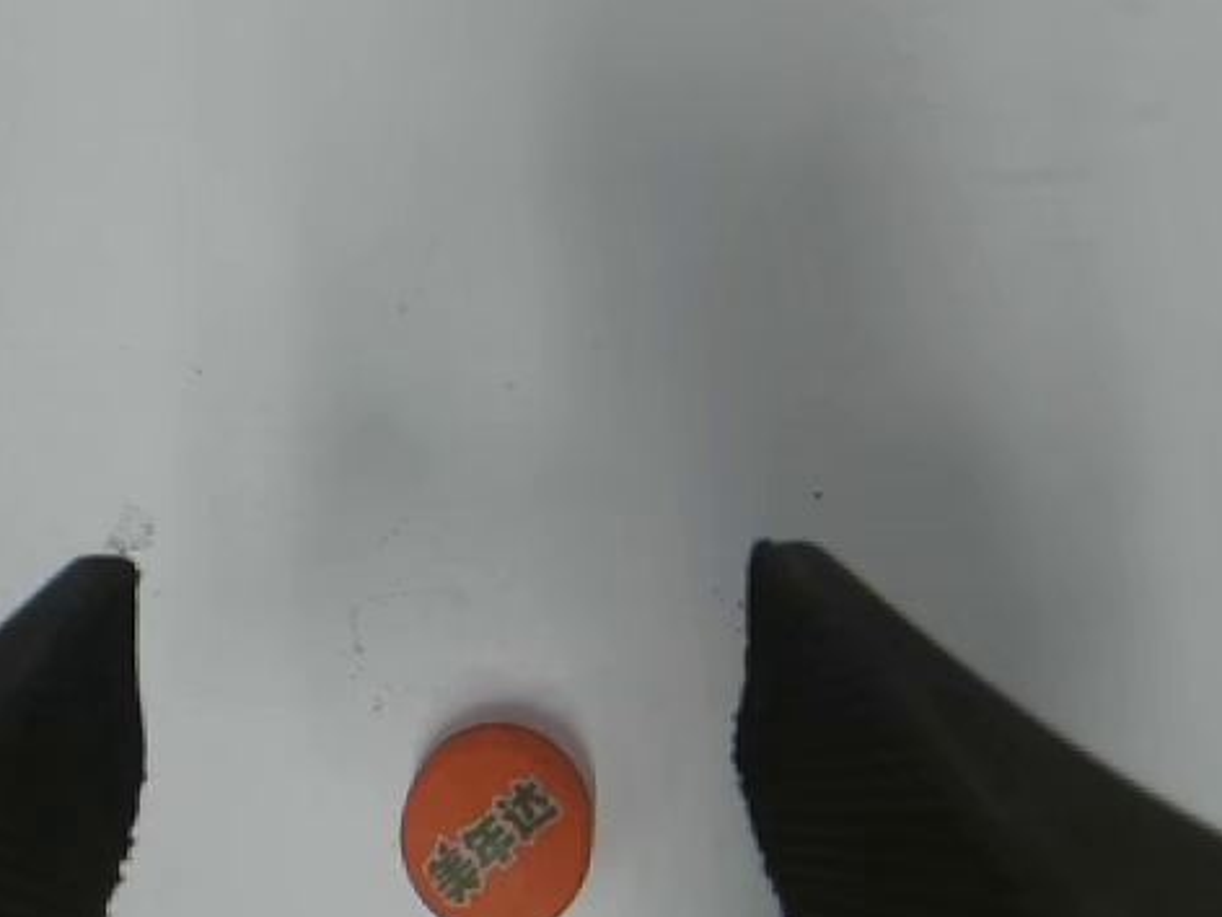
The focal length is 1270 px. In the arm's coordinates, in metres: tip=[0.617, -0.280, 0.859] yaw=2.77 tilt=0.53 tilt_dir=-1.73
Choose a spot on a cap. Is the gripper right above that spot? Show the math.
Cap: at (500, 825)
Going straight down, the gripper lands at: (494, 596)
Gap right in the picture ≈ 0.002 m
Gap up in the picture ≈ -0.029 m
Picture right, in the arm's axes = (cos(yaw), sin(yaw)) = (cos(2.77), sin(2.77)) = (-0.932, 0.363)
Picture up, in the arm's axes = (-sin(yaw), cos(yaw)) = (-0.363, -0.932)
Move = gap right × picture right + gap up × picture up = 0.002 × (-0.932, 0.363) + (-0.029) × (-0.363, -0.932) = (0.009, 0.028) m
New position = tip + move = (0.617, -0.280) + (0.009, 0.028) = (0.626, -0.252) m
Distance to move = √(0.009² + 0.028²) = 0.029 m
Lined up (within 0.02 m)? 0.029 ≥ 0.02, so no
